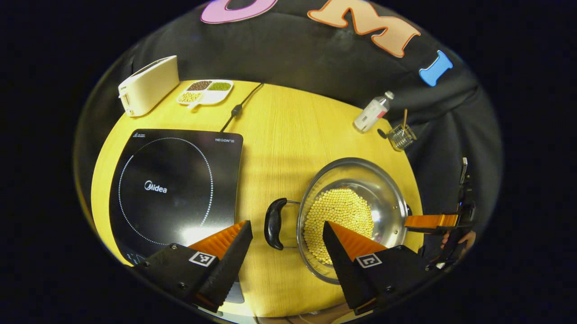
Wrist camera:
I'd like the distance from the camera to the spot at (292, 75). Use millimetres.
389
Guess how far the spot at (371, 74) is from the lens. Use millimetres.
333
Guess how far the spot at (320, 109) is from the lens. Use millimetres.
436
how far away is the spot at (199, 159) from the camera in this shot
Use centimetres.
20.0
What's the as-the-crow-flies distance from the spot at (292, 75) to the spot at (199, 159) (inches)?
16.1
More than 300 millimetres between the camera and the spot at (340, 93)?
Yes.
